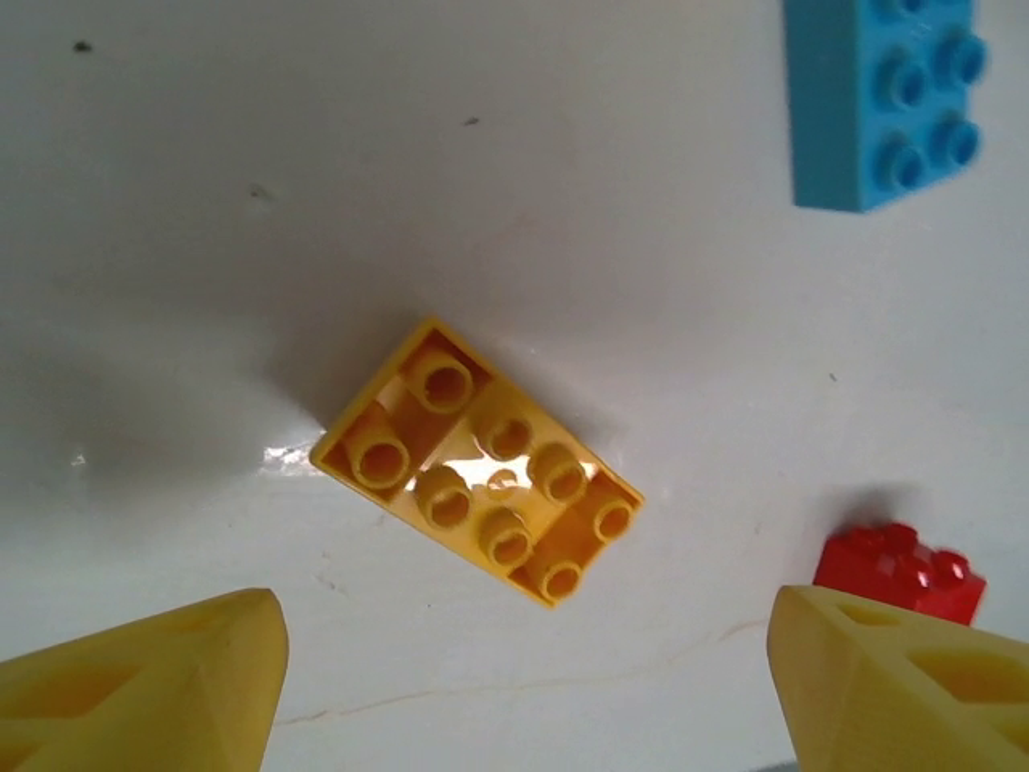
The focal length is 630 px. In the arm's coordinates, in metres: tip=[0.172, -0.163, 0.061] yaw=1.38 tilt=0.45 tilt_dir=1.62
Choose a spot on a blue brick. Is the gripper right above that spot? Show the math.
Blue brick: at (885, 71)
Where the gripper would land: (463, 532)
Offset right in the picture ≈ 0.089 m
Offset up in the picture ≈ 0.079 m
Picture right, in the arm's axes = (cos(yaw), sin(yaw)) = (cos(1.38), sin(1.38)) = (0.190, 0.982)
Picture up, in the arm's axes = (-sin(yaw), cos(yaw)) = (-0.982, 0.190)
Move = offset right × picture right + offset up × picture up = 0.089 × (0.190, 0.982) + 0.079 × (-0.982, 0.190) = (-0.061, 0.102) m
New position = tip + move = (0.172, -0.163) + (-0.061, 0.102) = (0.111, -0.061) m
Length of the move = √((-0.061)² + 0.102²) = 0.119 m
Lined up (within 0.02 m)? 0.119 ≥ 0.02, so no
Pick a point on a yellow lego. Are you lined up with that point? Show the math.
Yellow lego: at (441, 441)
Where the gripper would land: (463, 532)
Offset right in the picture ≈ -0.002 m
Offset up in the picture ≈ 0.018 m
Picture right, in the arm's axes = (cos(yaw), sin(yaw)) = (cos(1.38), sin(1.38)) = (0.190, 0.982)
Picture up, in the arm's axes = (-sin(yaw), cos(yaw)) = (-0.982, 0.190)
Move = offset right × picture right + offset up × picture up = -0.002 × (0.190, 0.982) + 0.018 × (-0.982, 0.190) = (-0.018, 0.001) m
New position = tip + move = (0.172, -0.163) + (-0.018, 0.001) = (0.154, -0.162) m
Length of the move = √((-0.018)² + 0.001²) = 0.018 m
Lined up (within 0.02 m)? 0.018 < 0.02, so yes
